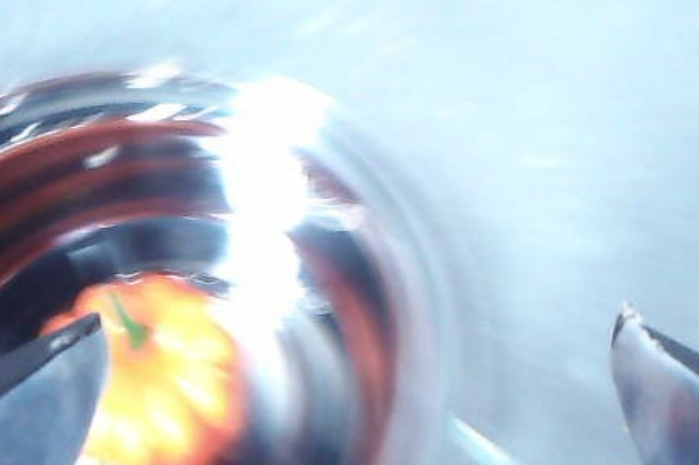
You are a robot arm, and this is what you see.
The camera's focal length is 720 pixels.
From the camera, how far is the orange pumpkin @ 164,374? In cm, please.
27.1
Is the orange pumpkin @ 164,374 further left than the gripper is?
Yes.
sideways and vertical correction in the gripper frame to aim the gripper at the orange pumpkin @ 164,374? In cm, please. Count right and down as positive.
-7.4, 8.9
